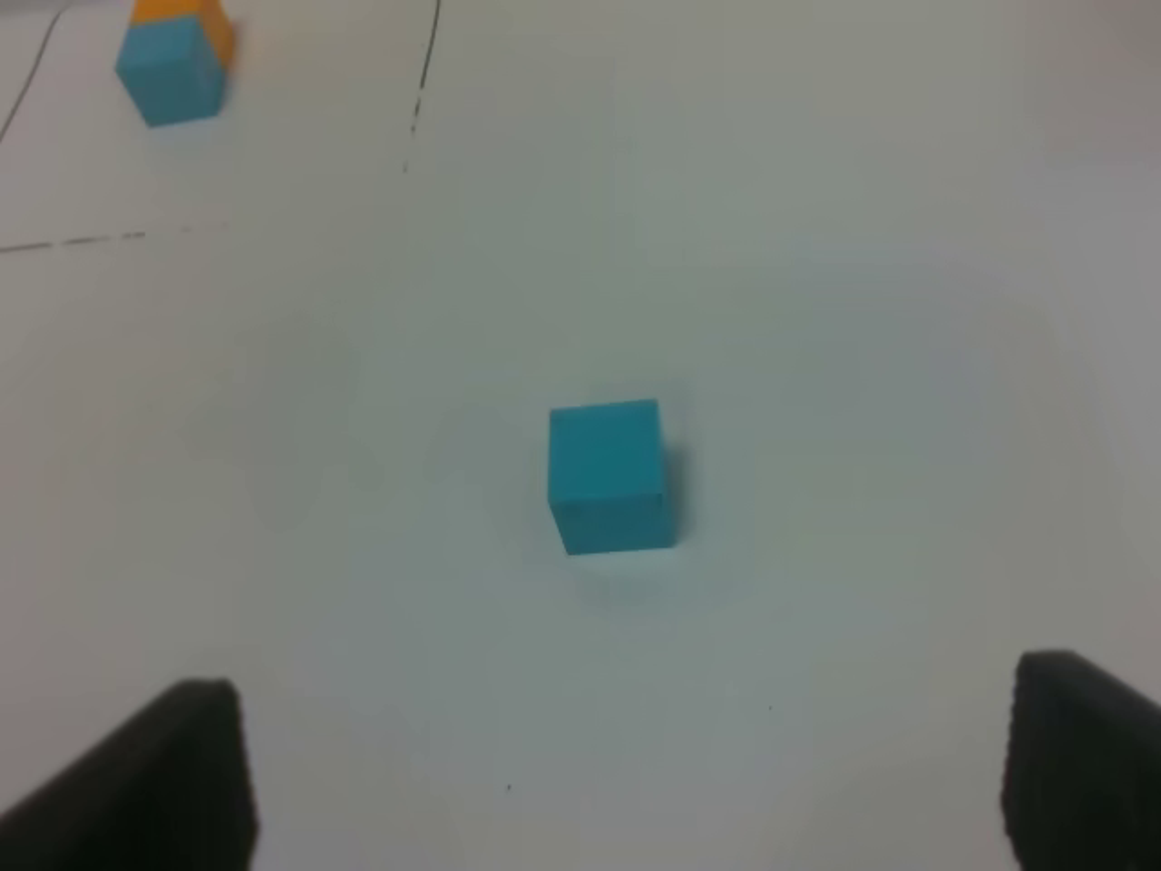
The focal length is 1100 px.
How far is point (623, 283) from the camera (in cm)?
49.7
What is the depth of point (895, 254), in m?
0.481
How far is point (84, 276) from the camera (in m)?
0.546
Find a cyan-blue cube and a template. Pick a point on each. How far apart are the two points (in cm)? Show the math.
Cyan-blue cube: at (612, 476), depth: about 38.6 cm
Template: at (173, 60), depth: about 58.7 cm
Gap in the image plane: about 31.0 cm
Depth gap = 58.7 - 38.6 = 20.1 cm
Straight-line distance = sqrt(gap in the image plane^2 + depth gap^2) = sqrt(31.0^2 + 20.1^2) = 36.9 cm
